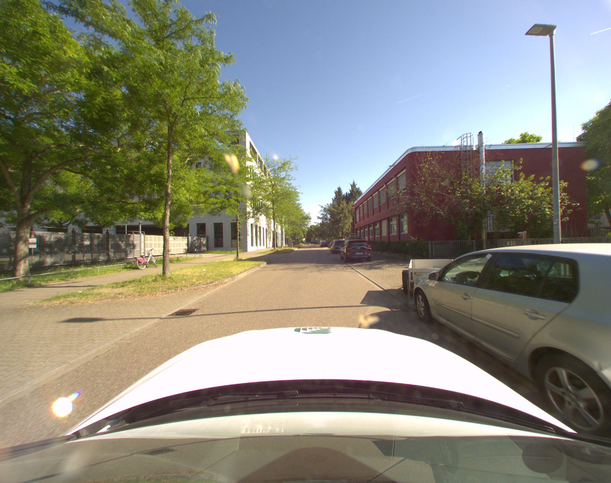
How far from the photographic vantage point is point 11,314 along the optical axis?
205 inches

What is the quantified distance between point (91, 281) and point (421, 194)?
18524 mm

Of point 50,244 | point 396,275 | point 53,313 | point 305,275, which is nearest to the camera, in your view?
point 53,313

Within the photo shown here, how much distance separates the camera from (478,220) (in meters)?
15.1

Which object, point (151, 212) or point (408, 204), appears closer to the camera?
point (151, 212)

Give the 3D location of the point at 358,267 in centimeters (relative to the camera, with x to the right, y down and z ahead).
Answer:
(283, 154, 1320)

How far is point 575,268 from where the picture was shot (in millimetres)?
1918

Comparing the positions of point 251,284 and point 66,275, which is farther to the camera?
point 66,275

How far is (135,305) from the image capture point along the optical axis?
592 centimetres

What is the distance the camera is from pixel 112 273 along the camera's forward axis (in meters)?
11.6

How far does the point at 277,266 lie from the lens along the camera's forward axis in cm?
1446

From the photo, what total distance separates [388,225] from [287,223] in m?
30.2

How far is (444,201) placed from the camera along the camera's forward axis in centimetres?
1825

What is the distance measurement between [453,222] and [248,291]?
14.1m

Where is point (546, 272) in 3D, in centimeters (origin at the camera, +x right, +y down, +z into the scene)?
(217, 29, 210)

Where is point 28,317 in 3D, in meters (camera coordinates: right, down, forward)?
(-6.09, 1.65, 4.95)

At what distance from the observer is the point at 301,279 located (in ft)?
29.8

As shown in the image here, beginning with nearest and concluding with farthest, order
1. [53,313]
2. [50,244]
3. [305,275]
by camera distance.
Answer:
[53,313] < [305,275] < [50,244]

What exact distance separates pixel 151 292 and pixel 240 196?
40.6 feet

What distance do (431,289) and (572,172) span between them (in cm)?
2416

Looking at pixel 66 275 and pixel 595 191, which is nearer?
pixel 66 275

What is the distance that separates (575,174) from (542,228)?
8.14m

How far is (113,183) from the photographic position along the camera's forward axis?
943 centimetres
